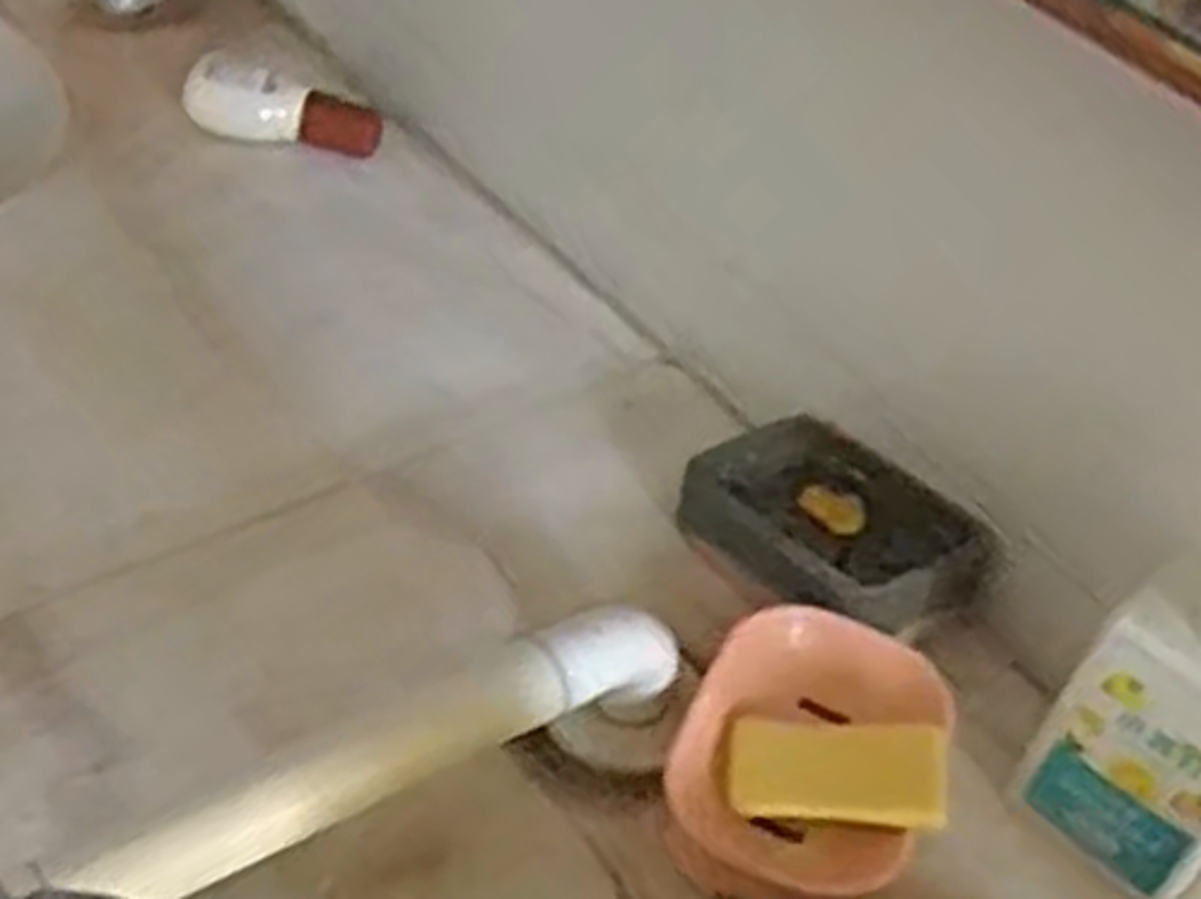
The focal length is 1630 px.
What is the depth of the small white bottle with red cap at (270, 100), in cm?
101.8
